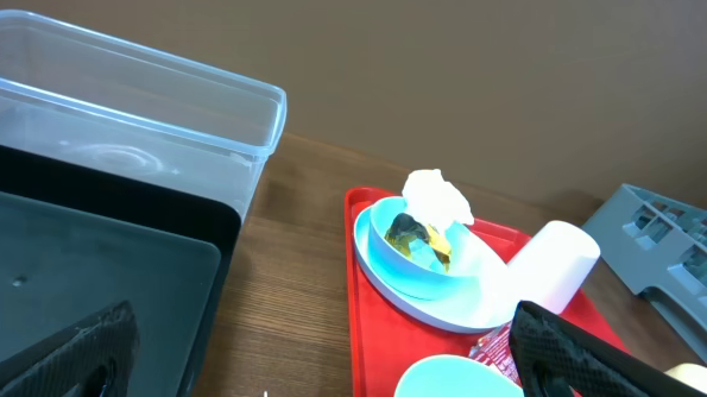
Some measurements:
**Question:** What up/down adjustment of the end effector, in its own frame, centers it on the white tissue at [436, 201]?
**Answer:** Move the gripper 0.113 metres down.

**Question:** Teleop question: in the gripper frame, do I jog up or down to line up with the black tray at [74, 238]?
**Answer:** Shift down.

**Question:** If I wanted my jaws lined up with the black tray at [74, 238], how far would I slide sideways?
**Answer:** My estimate is 0.199 metres to the left.

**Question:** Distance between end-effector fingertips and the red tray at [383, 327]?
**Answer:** Roughly 0.254 metres.

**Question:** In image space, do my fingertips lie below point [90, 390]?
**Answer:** No.

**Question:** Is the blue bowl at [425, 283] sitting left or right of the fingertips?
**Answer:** I'd say right.

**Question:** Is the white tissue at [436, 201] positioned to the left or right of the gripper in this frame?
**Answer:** Easy: right.

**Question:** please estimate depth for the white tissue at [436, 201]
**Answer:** Depth: 0.387 metres.

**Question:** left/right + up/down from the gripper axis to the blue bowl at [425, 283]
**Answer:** The gripper should go 0.088 metres to the right and 0.157 metres down.

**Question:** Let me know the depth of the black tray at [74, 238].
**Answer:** It's about 0.301 metres away.

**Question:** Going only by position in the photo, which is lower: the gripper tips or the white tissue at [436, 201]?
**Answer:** In the photo, the gripper tips appear lower than the white tissue at [436, 201].

